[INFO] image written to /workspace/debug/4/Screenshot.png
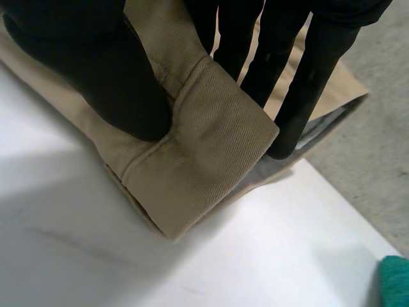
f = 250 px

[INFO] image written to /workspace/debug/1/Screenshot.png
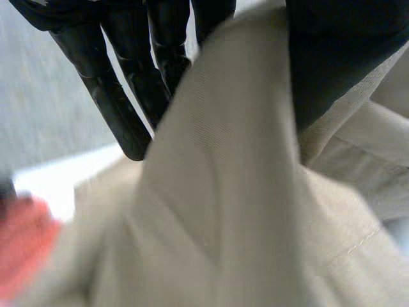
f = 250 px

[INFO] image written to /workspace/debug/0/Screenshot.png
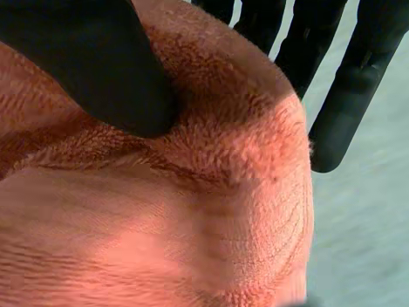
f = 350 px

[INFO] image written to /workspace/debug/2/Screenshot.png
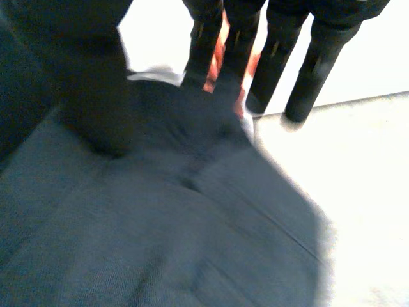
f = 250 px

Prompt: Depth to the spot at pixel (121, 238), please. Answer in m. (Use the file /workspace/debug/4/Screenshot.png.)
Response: 0.114

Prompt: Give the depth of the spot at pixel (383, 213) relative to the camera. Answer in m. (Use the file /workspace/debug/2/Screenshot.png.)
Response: 0.569

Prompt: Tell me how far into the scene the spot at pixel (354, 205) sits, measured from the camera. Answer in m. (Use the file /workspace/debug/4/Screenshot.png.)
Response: 0.504

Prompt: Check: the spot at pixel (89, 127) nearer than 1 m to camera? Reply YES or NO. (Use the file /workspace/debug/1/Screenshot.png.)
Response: YES

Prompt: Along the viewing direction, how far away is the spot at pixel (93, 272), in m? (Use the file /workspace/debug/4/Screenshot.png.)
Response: 0.095

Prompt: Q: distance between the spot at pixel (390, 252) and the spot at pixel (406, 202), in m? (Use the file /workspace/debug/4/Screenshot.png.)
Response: 0.098

